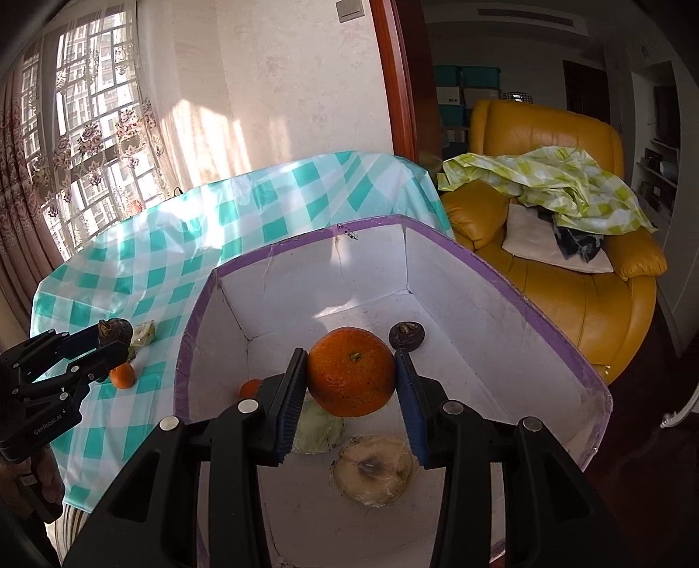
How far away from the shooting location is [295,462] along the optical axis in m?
0.21

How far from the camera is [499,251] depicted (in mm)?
782

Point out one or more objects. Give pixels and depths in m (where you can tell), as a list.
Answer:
- large orange (350, 372): 0.102 m
- purple box (510, 335): 0.185 m
- mustard leather armchair (564, 280): 0.631 m
- pale green wrapped fruit (317, 431): 0.205 m
- small tangerine (121, 376)
- small orange fruit (250, 388)

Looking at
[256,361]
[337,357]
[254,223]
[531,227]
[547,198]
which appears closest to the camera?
[337,357]

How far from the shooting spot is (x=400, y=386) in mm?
101

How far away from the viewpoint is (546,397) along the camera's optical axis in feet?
0.47

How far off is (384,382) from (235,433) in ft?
0.20

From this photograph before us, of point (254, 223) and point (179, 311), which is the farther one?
point (254, 223)

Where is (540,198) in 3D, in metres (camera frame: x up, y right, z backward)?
(0.336, 0.690, -0.764)

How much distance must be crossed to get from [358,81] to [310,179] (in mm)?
372

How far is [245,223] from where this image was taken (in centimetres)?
60.3

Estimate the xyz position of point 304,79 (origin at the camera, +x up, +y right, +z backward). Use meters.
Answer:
(0.712, -0.160, -0.696)

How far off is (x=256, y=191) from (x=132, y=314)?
420 millimetres

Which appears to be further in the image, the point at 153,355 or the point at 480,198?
the point at 480,198

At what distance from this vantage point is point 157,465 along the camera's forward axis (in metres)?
0.05

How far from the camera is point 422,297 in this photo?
34.1cm

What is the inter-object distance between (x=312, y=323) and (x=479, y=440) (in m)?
0.31

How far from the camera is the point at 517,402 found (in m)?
0.18
